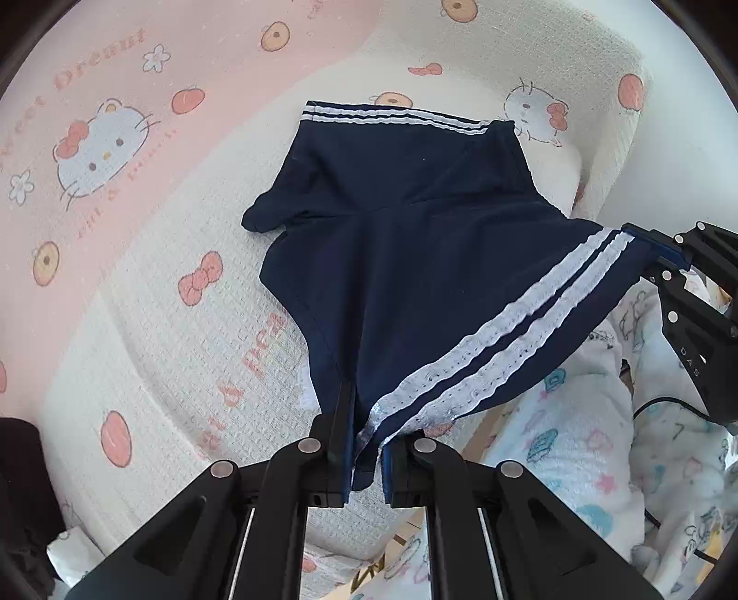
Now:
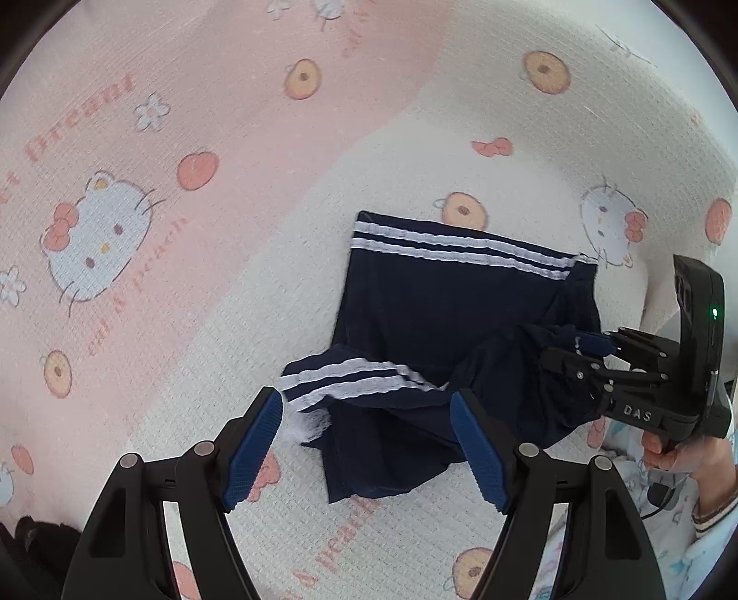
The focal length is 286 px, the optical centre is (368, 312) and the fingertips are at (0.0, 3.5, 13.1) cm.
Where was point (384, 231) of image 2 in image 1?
[326, 110]
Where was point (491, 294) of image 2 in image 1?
[409, 140]
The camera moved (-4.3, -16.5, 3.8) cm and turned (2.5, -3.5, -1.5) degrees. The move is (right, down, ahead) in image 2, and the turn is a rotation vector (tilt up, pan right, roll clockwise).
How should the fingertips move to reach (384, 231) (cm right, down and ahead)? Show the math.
Match in image 1: (326, 110)
Lens distortion: too large to triangulate
Estimated depth ≈ 26.8 cm
Right of the camera ≈ 1.6 cm
Down from the camera ≈ -7.9 cm
From the fingertips = (right, down, depth) - fingertips = (1.6, -7.9, 26.8) - (0.0, 3.5, 13.1) = (1.6, -11.4, 13.7) cm
Is that point where the fingertips would close? no
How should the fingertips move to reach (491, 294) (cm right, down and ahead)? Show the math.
Match in image 1: (409, 140)
Lens distortion: too large to triangulate
Estimated depth ≈ 24.5 cm
Right of the camera ≈ 11.3 cm
Down from the camera ≈ -1.7 cm
From the fingertips = (right, down, depth) - fingertips = (11.3, -1.7, 24.5) - (0.0, 3.5, 13.1) = (11.3, -5.2, 11.4) cm
Is that point where the fingertips would close? no
